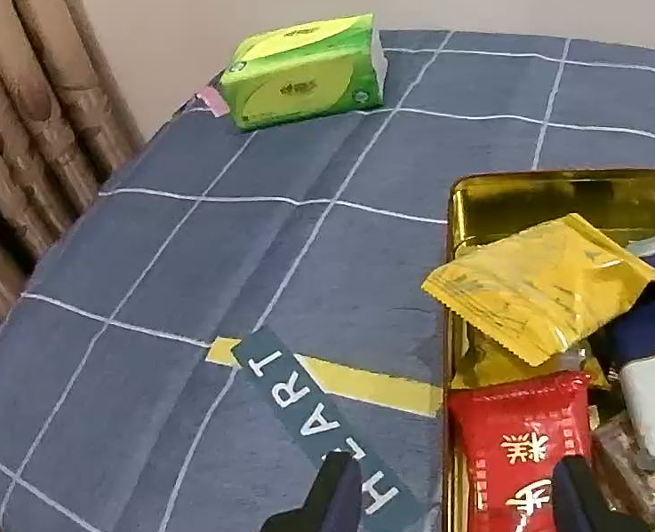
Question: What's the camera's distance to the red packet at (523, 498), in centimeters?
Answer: about 18.3 centimeters

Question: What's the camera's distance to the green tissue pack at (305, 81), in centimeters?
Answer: about 44.6 centimeters

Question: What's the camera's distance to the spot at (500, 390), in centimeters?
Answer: about 21.4 centimeters

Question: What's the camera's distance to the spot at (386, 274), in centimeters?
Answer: about 31.8 centimeters

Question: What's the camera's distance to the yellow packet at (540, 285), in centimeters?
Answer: about 21.1 centimeters

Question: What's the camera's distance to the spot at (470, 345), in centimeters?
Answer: about 24.8 centimeters

